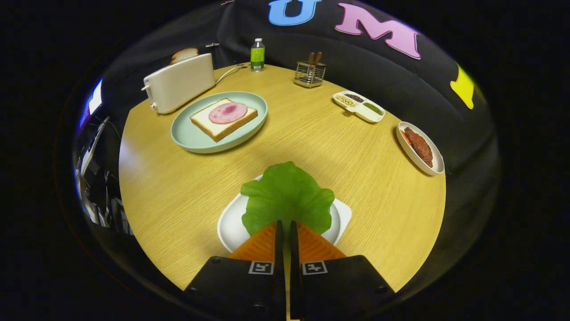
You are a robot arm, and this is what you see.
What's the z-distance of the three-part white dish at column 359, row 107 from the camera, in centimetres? ~35.0 cm.
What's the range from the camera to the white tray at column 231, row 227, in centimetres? ~14.8 cm.
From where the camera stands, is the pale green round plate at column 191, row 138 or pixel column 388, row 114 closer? The pale green round plate at column 191, row 138.
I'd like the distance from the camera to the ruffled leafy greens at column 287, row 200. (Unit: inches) ~6.2 in.
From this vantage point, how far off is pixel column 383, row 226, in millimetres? ~173 mm.
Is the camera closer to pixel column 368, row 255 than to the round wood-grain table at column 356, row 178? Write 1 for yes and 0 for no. 1
